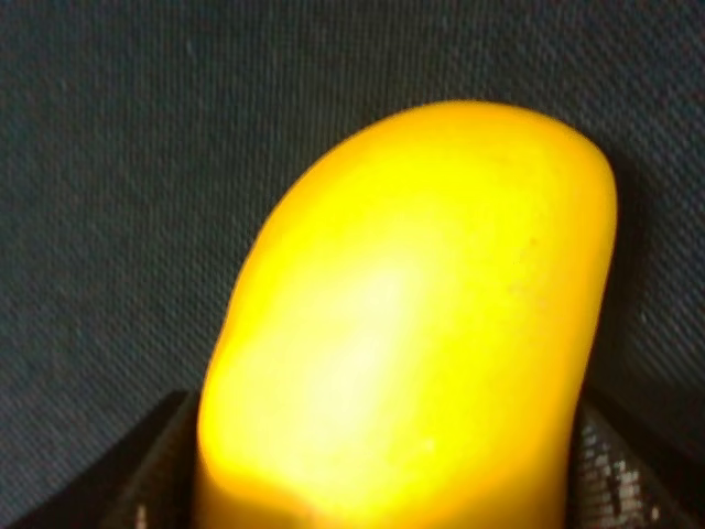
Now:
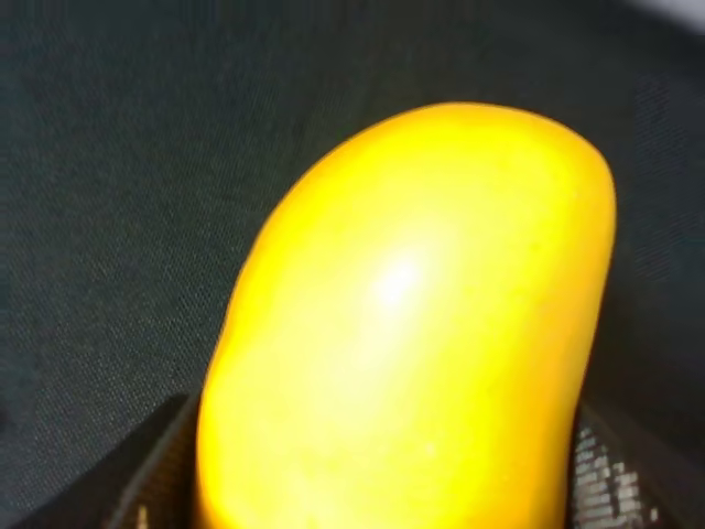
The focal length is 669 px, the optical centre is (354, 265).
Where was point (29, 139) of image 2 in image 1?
out of view
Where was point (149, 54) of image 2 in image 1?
[31, 122]
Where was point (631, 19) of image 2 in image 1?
out of view
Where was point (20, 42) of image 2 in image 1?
out of view
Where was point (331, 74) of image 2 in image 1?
[390, 52]
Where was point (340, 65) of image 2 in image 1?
[406, 27]
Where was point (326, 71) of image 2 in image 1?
[379, 48]
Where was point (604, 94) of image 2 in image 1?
out of view
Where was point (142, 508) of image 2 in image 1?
on the gripper
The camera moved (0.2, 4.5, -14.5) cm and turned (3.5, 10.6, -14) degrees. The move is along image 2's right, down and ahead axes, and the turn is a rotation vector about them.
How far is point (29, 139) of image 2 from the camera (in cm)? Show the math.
Same point in image 1: out of view, so can't triangulate
Depth by eye ≈ 26.9 cm
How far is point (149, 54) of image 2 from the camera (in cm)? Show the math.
Same point in image 1: (31, 122)
Lens distortion: small
Corrected for the turn = (31, 122) rotated by (-3.5, -10.6, 14) degrees = (-85, 54)
Disparity in x = -85 - 149 = -234 px
Pixels from centre = -85 - 354 = -439 px
Depth = (focal length * move right - pixels from centre * move ahead) / disparity = (669 * 0.2 - (-439) * (-14.5)) / (-234) = (133.8 - 6365.5) / (-234) = -6231.7 / (-234) = 26.6 cm
